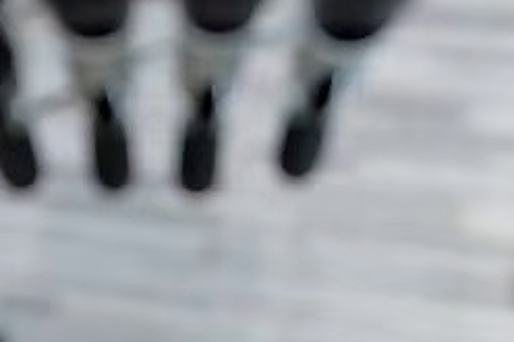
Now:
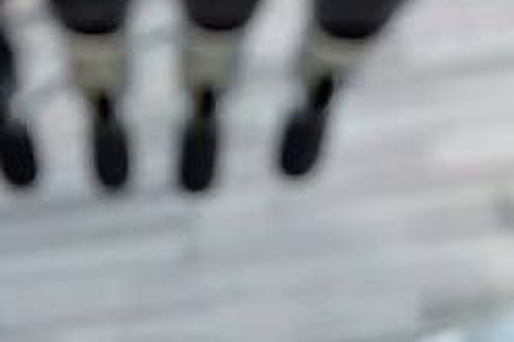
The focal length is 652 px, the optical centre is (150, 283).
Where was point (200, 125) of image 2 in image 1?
on the gripper
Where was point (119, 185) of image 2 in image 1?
on the gripper
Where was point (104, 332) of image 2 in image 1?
[106, 304]
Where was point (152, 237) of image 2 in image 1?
[175, 227]
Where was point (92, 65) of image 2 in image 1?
on the gripper
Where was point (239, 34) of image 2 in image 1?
on the gripper
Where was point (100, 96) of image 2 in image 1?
on the gripper
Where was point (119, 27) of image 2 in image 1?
on the gripper
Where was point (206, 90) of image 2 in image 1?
on the gripper
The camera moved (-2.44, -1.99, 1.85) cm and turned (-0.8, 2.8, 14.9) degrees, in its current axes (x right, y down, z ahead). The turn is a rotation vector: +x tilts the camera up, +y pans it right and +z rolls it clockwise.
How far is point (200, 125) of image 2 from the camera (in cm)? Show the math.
Match in image 1: it moves with the camera, so can't triangulate
Estimated depth ≈ 14.6 cm
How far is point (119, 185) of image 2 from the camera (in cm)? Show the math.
Match in image 1: it moves with the camera, so can't triangulate
Estimated depth ≈ 16.0 cm
